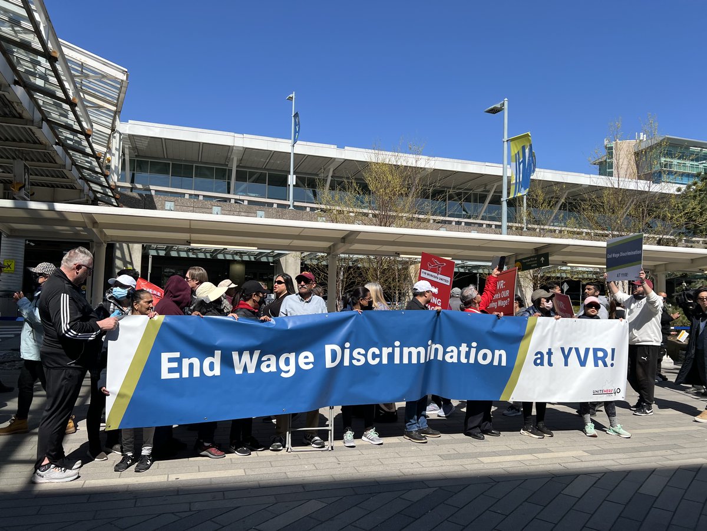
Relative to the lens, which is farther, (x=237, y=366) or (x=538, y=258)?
(x=538, y=258)

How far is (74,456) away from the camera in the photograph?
5391 mm

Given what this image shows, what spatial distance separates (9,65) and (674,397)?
12.6 metres

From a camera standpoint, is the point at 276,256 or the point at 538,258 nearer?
the point at 538,258

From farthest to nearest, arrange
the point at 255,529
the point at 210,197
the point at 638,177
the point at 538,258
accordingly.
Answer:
1. the point at 210,197
2. the point at 638,177
3. the point at 538,258
4. the point at 255,529

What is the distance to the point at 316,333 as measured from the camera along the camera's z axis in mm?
5766

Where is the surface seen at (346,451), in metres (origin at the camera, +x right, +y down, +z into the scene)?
(-0.07, 2.04, 5.85)

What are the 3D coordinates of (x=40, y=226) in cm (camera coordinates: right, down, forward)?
(-521, -64, 886)

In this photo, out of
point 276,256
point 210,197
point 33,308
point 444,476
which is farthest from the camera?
point 210,197

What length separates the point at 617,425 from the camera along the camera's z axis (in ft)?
22.8

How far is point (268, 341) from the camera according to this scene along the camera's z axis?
219 inches

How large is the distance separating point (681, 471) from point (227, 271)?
84.4 feet

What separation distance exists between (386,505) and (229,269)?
2562 centimetres

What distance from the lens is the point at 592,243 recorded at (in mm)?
10312

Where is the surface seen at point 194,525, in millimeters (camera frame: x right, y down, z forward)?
(-1144, 1871, 3830)

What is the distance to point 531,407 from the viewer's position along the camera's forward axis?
6781 millimetres

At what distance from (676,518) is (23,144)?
1264 centimetres

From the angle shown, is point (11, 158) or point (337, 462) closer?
point (337, 462)

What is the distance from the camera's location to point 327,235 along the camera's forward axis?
961cm

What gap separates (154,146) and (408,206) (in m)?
16.7

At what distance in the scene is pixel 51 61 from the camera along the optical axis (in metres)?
8.45

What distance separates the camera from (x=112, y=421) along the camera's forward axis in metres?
4.88

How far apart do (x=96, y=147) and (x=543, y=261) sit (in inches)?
529
